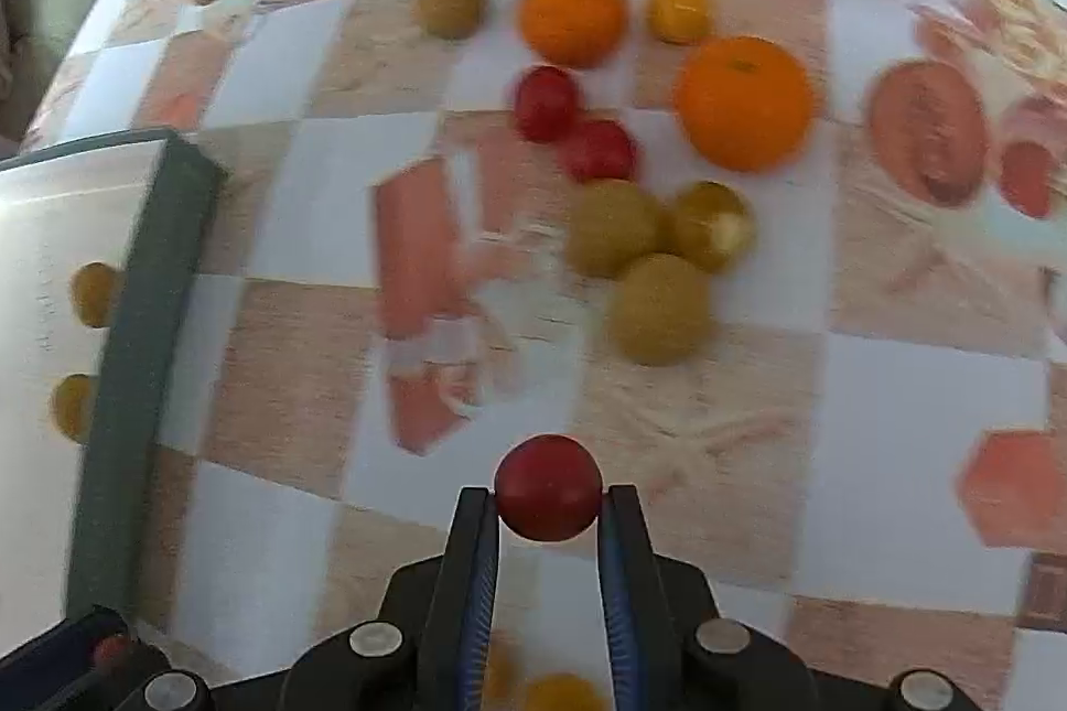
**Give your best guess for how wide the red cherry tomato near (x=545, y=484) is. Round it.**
0.02 metres

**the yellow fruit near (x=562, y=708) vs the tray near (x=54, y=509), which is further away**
the tray

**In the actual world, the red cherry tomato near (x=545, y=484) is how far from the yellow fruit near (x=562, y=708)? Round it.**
0.07 metres

